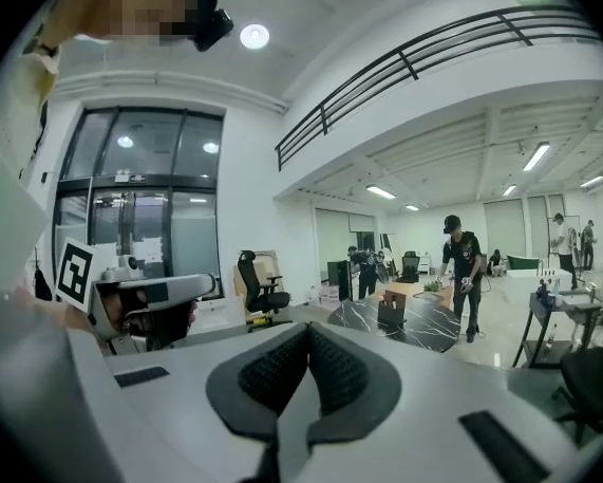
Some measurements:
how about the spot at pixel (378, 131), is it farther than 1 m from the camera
yep

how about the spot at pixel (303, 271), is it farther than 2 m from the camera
yep

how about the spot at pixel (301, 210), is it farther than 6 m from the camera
nope

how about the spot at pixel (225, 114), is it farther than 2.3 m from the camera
yep

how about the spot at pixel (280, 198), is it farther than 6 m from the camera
nope

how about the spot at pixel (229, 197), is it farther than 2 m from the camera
yep

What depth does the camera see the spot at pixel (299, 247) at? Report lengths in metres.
4.20

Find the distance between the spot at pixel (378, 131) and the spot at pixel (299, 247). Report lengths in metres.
3.17

